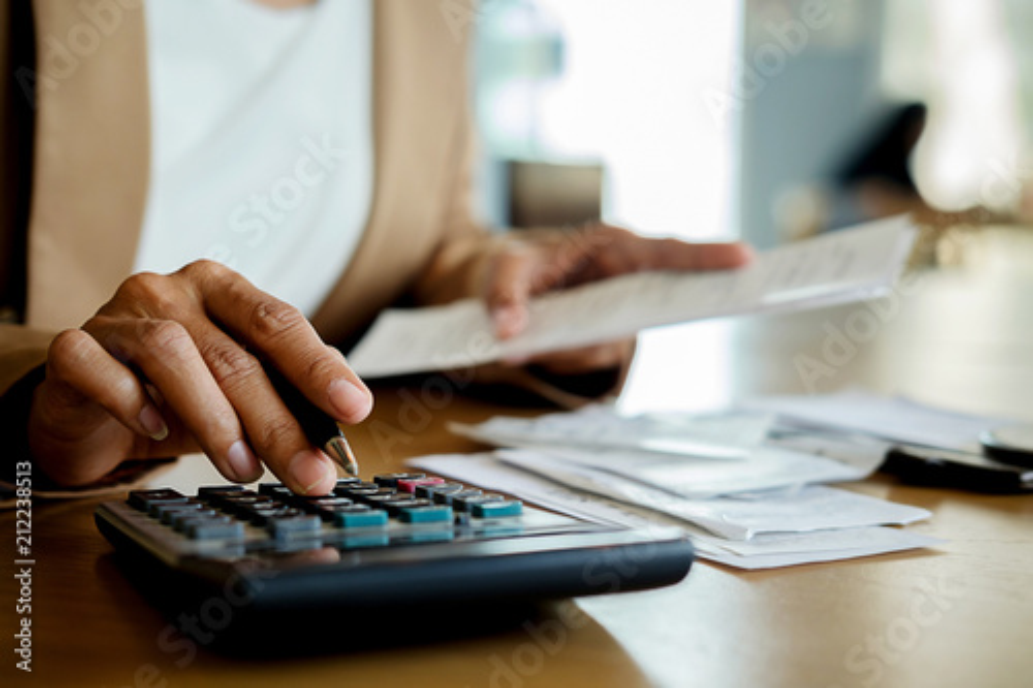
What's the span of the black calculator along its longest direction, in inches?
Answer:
6.2 in.
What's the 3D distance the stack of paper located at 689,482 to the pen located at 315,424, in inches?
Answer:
5.9 in.
